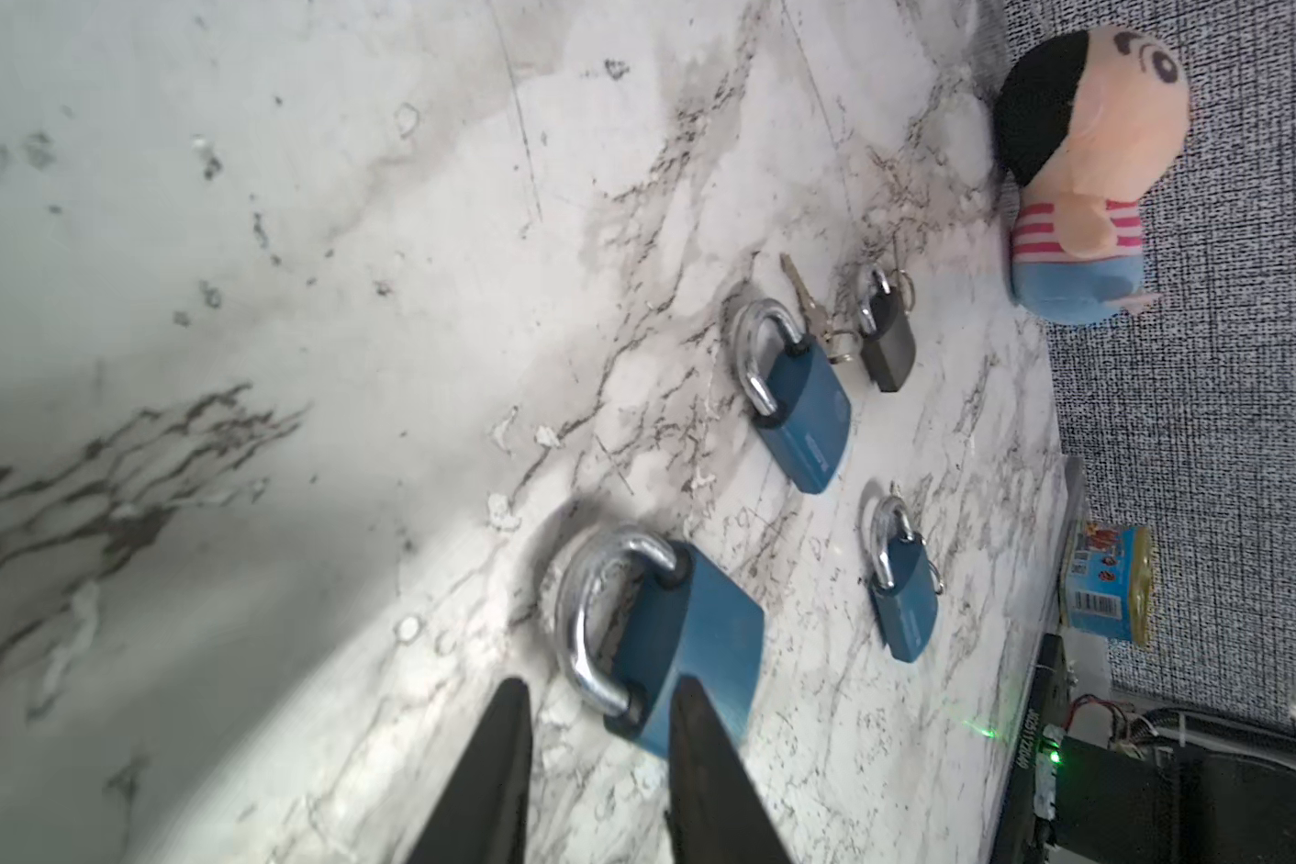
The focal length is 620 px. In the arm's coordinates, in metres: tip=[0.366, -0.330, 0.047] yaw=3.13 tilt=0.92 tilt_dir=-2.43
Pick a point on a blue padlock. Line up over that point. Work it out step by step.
Blue padlock: pixel (696, 624)
Spot straight below the gripper: (455, 651)
Gap right in the image ≈ 0.057 m
Gap up in the image ≈ -0.004 m
Image right, in the arm's axes = (cos(yaw), sin(yaw)) = (cos(3.13), sin(3.13)) = (-1.000, 0.012)
Image up, in the arm's axes = (-sin(yaw), cos(yaw)) = (-0.012, -1.000)
Move = gap right * image right + gap up * image up = 0.057 * (-1.000, 0.012) + (-0.004) * (-0.012, -1.000) = (-0.057, 0.005) m
Target = tip + move = (0.366, -0.330) + (-0.057, 0.005) = (0.309, -0.325) m
Length of the move = sqrt((-0.057)^2 + 0.005^2) = 0.057 m
Lined up to begin with (within 0.02 m)? 0.057 >= 0.02, so no
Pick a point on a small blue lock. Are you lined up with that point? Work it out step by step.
Small blue lock: pixel (904, 574)
Spot straight below the gripper: (455, 651)
Gap right in the image ≈ 0.204 m
Gap up in the image ≈ -0.018 m, after correcting for the viewing angle (in raw pixels, the point is above the landing spot)
Image right, in the arm's axes = (cos(yaw), sin(yaw)) = (cos(3.13), sin(3.13)) = (-1.000, 0.012)
Image up, in the arm's axes = (-sin(yaw), cos(yaw)) = (-0.012, -1.000)
Move = gap right * image right + gap up * image up = 0.204 * (-1.000, 0.012) + (-0.018) * (-0.012, -1.000) = (-0.204, 0.020) m
Target = tip + move = (0.366, -0.330) + (-0.204, 0.020) = (0.162, -0.310) m
Length of the move = sqrt((-0.204)^2 + 0.020^2) = 0.205 m
Lined up (within 0.02 m)? 0.205 >= 0.02, so no
